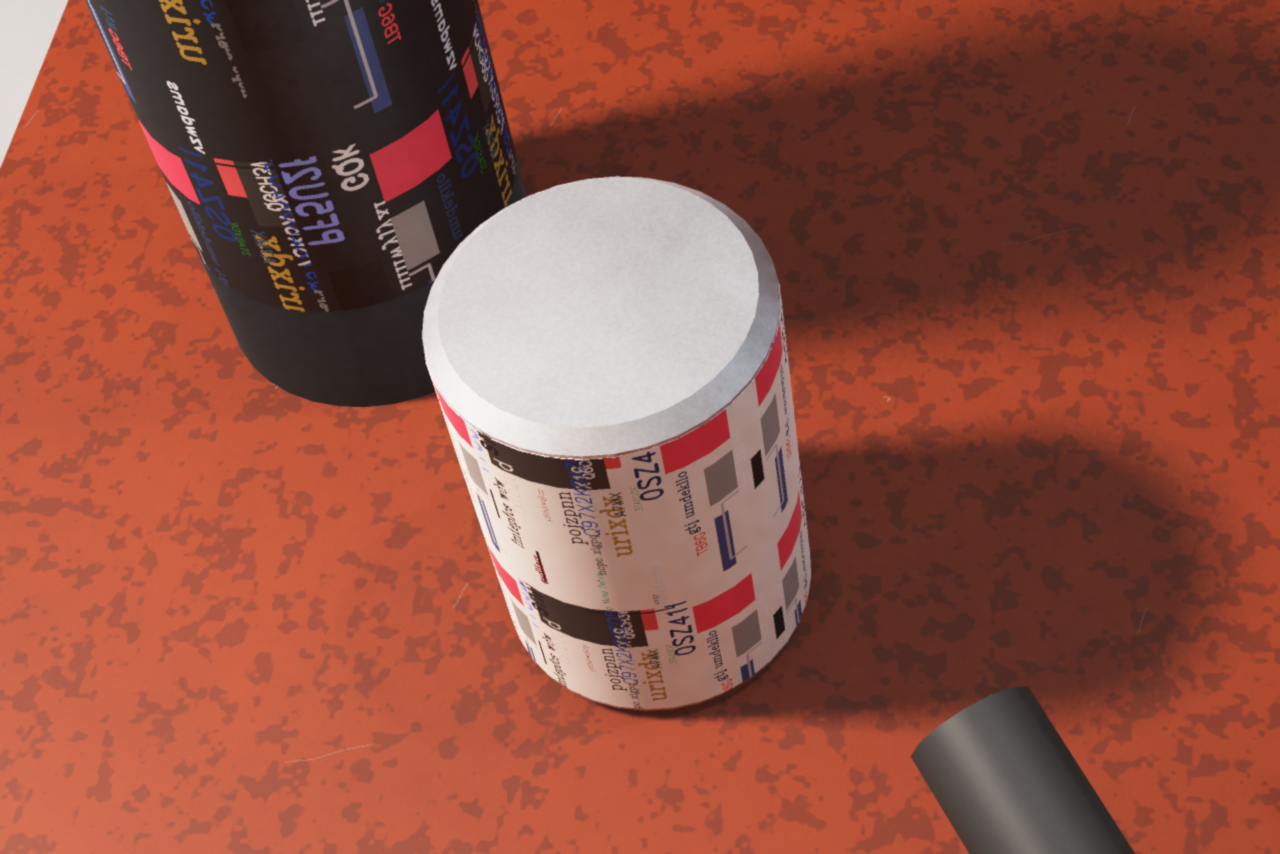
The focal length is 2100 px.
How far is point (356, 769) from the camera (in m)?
0.49
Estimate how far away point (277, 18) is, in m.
0.45
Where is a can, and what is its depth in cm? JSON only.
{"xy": [627, 436], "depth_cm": 40.8}
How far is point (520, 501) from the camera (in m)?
0.43
